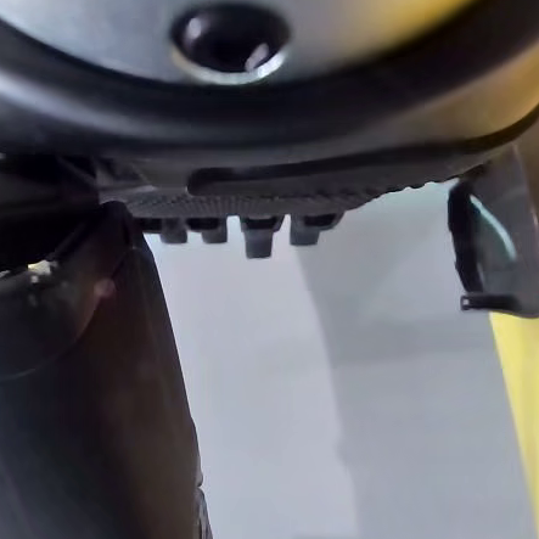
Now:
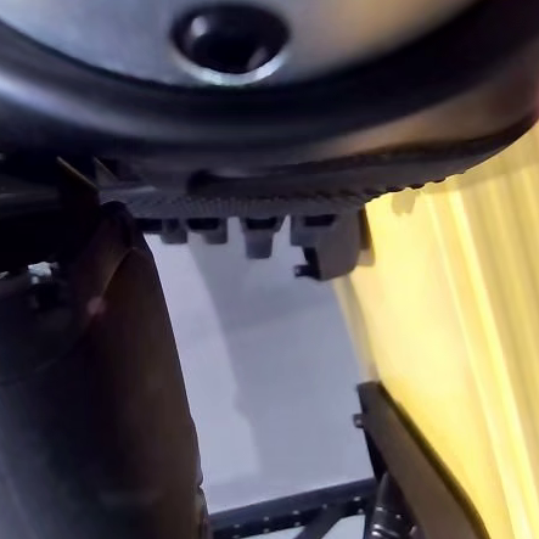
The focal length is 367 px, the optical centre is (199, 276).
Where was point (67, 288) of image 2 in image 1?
on the gripper
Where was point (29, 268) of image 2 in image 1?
on the gripper
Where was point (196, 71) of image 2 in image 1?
moved
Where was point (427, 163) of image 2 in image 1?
on the gripper
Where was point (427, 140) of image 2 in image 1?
on the gripper
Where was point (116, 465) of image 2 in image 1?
on the gripper
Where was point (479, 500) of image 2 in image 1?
out of view
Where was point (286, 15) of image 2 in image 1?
on the gripper
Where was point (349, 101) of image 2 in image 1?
on the gripper
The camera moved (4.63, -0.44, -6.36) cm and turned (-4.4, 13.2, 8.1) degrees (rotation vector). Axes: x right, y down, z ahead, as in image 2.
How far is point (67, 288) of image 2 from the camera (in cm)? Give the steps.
Match in image 1: it moves with the camera, so can't triangulate
Depth by eye ≈ 5.6 cm
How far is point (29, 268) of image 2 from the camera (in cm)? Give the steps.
Match in image 1: it moves with the camera, so can't triangulate
Depth by eye ≈ 5.6 cm
